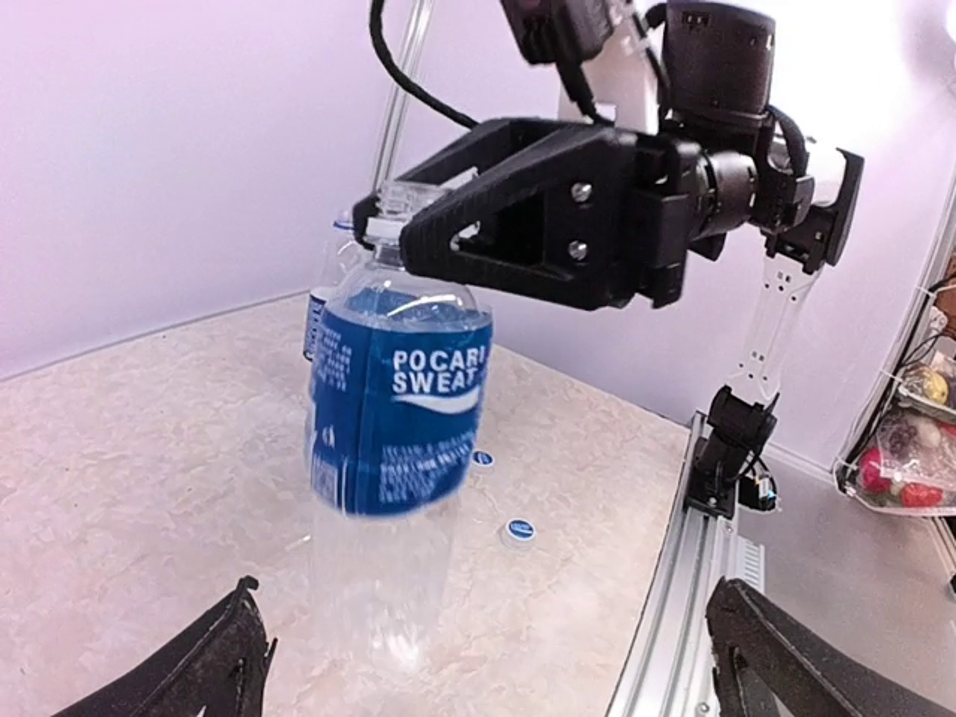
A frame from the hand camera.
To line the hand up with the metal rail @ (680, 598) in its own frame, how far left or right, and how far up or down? right: 19.5 centimetres and down: 32.1 centimetres
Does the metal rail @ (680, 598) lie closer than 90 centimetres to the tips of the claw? yes
